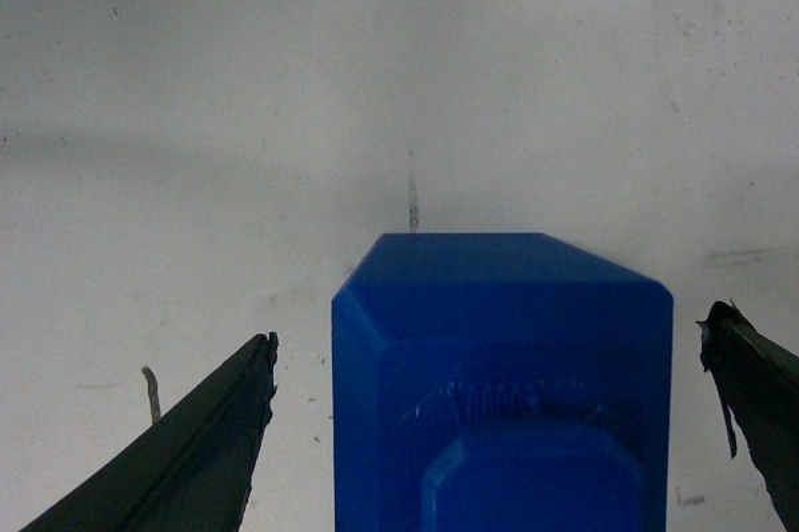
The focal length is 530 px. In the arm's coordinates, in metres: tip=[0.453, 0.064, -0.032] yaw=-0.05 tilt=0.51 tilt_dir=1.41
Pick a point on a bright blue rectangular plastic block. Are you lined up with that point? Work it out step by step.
Bright blue rectangular plastic block: at (502, 359)
Where the gripper would land: (469, 337)
Offset right in the image ~ -0.001 m
Offset up in the image ~ 0.006 m (measured parallel to the ground, though from here the point appears below the landing spot)
Image right, in the arm's axes = (cos(yaw), sin(yaw)) = (cos(-0.05), sin(-0.05)) = (0.999, -0.050)
Image up, in the arm's axes = (-sin(yaw), cos(yaw)) = (0.050, 0.999)
Move = offset right * image right + offset up * image up = -0.001 * (0.999, -0.050) + 0.006 * (0.050, 0.999) = (-0.001, 0.006) m
Goal = tip + move = (0.453, 0.064) + (-0.001, 0.006) = (0.452, 0.070) m
Length of the move = sqrt((-0.001)**2 + 0.006**2) = 0.006 m
Lined up (within 0.02 m)? 0.006 < 0.02, so yes
